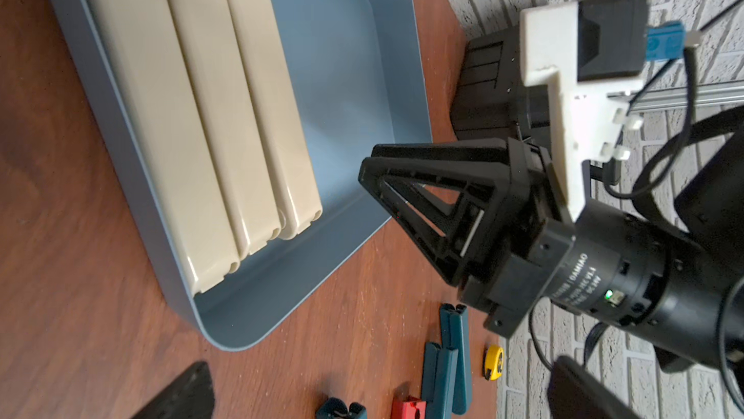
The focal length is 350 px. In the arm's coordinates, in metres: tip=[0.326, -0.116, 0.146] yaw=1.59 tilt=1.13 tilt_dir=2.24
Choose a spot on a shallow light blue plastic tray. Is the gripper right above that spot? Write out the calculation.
Shallow light blue plastic tray: at (343, 2)
Where the gripper would land: (179, 312)
Gap right in the picture ≈ 0.141 m
Gap up in the picture ≈ 0.211 m
Picture right, in the arm's axes = (cos(yaw), sin(yaw)) = (cos(1.59), sin(1.59)) = (-0.019, 1.000)
Picture up, in the arm's axes = (-sin(yaw), cos(yaw)) = (-1.000, -0.019)
Move = gap right × picture right + gap up × picture up = 0.141 × (-0.019, 1.000) + 0.211 × (-1.000, -0.019) = (-0.214, 0.137) m
New position = tip + move = (0.326, -0.116) + (-0.214, 0.137) = (0.112, 0.021) m
Distance to move = √((-0.214)² + 0.137²) = 0.254 m
Lined up (within 0.02 m)? 0.254 ≥ 0.02, so no
